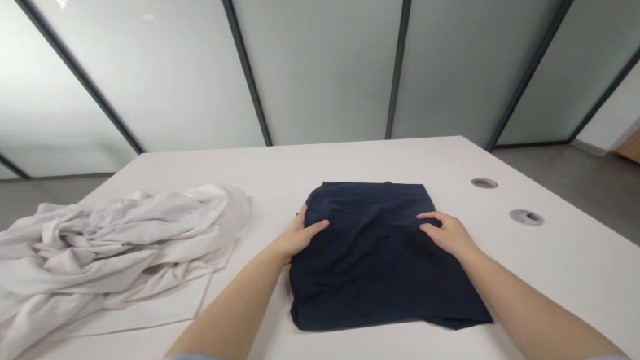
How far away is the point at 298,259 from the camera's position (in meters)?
0.431

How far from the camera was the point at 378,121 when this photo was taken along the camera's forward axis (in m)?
2.078

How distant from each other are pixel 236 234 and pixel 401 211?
35.6cm

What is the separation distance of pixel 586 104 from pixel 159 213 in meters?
3.285

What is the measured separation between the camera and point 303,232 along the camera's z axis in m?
0.433

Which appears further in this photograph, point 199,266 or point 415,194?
point 415,194

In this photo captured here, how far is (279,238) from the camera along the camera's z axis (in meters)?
0.423

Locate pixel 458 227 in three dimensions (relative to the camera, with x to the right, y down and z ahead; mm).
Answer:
(246, 111, 420)

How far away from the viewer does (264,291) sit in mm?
350

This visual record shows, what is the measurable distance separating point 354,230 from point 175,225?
1.072ft

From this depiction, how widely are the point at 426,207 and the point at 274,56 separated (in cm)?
175.3

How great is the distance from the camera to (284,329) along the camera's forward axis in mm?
335

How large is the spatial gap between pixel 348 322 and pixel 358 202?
320 millimetres

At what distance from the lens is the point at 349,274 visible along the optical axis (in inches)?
15.69

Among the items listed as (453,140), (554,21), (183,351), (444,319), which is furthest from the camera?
(554,21)

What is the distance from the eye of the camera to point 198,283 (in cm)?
42.9

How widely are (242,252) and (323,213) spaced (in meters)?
0.188

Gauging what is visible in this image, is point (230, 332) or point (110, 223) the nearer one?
point (230, 332)

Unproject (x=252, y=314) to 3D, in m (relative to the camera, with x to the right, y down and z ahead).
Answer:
(-0.090, 0.239, 0.320)

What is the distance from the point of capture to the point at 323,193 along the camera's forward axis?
2.055 ft

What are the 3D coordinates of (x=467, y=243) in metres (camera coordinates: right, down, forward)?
(0.249, 0.142, 0.392)

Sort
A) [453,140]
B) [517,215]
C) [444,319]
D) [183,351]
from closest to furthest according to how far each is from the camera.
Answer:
[183,351]
[444,319]
[517,215]
[453,140]

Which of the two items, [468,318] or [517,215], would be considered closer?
[468,318]
